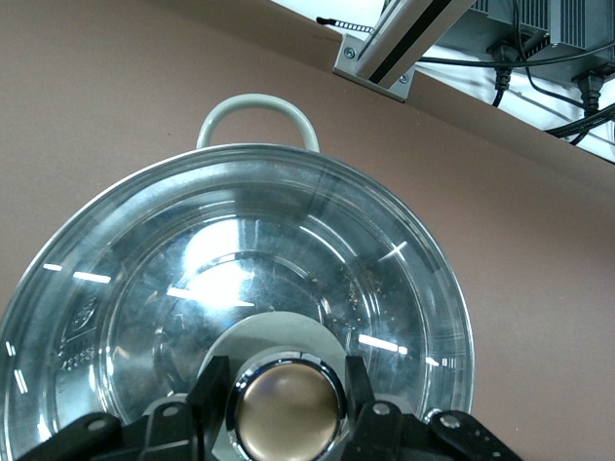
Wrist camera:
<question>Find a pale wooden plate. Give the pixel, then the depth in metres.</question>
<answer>Not in view</answer>
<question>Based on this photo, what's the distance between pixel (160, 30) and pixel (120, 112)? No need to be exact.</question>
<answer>0.08 metres</answer>
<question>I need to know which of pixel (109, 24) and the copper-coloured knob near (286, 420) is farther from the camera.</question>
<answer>Pixel (109, 24)</answer>
